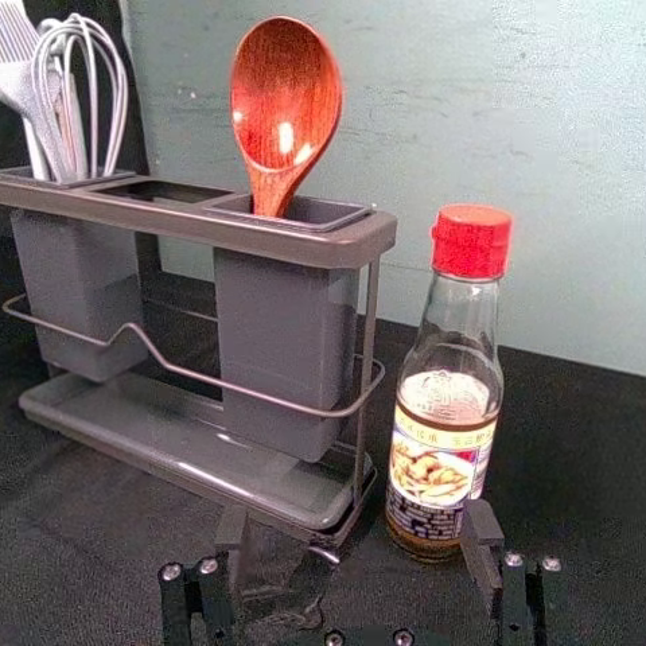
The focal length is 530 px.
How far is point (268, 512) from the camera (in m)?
0.27
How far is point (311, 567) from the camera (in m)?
0.26
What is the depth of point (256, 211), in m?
0.26
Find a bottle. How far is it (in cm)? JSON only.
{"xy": [450, 382], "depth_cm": 22.1}
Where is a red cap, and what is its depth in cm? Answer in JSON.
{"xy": [471, 232], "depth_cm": 19.5}
